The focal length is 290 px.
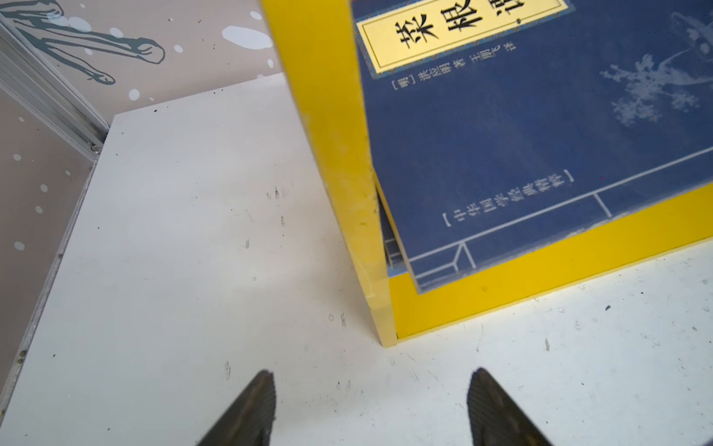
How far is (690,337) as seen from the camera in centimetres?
20.7

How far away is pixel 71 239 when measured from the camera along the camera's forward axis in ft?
1.13

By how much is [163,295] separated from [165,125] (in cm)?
24.5

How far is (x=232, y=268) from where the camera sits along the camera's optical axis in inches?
11.55

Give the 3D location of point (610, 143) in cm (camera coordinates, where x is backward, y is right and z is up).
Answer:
(-12.0, 10.8, 3.2)

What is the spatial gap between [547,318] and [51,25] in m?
0.61

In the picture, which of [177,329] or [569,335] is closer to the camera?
[569,335]

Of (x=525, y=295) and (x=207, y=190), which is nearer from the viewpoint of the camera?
(x=525, y=295)

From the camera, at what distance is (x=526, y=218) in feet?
0.37

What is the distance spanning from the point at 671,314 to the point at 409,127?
252 millimetres

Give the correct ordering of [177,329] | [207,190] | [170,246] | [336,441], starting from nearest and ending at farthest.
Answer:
[336,441] → [177,329] → [170,246] → [207,190]

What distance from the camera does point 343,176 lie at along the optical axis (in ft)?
0.23

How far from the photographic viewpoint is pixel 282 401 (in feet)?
0.76

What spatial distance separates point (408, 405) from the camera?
8.51 inches

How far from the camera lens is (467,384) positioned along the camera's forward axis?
0.22 meters

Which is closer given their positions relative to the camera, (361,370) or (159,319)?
(361,370)

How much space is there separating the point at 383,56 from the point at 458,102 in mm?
48

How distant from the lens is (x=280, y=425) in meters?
0.22

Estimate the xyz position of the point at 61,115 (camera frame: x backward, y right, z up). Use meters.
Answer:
(-0.426, -0.409, 0.141)

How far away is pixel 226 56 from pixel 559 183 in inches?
18.37

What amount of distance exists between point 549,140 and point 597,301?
17.6 cm

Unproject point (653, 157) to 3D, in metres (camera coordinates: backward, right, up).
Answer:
(-0.116, 0.123, 0.025)

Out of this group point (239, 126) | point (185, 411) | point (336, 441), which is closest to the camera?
point (336, 441)
